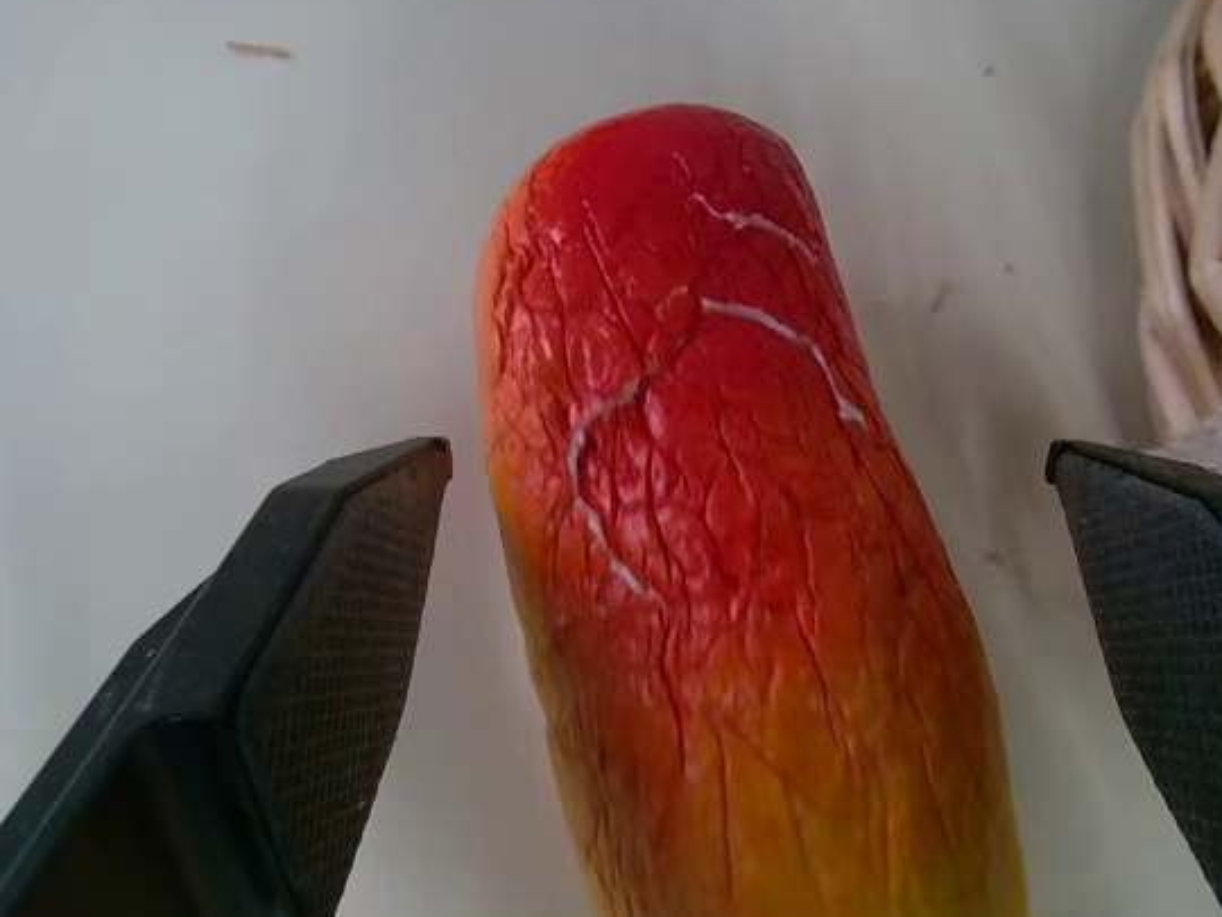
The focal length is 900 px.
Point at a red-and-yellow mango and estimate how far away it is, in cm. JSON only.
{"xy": [716, 542], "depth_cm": 8.3}
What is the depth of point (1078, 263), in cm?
14.8
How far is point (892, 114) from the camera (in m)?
0.156
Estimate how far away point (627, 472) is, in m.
0.087
